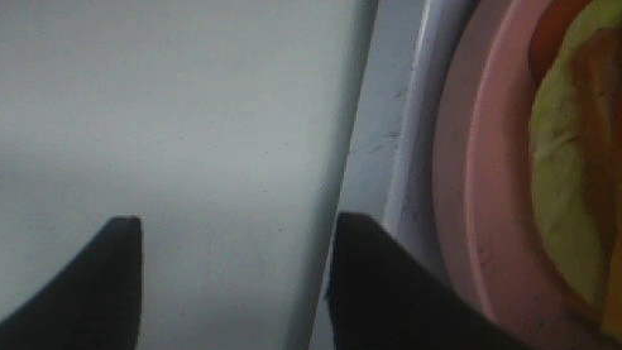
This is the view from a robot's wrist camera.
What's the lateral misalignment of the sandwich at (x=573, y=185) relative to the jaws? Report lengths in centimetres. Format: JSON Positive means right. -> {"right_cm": 12.5}
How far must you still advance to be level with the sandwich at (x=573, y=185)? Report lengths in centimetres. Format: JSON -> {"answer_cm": 10.3}
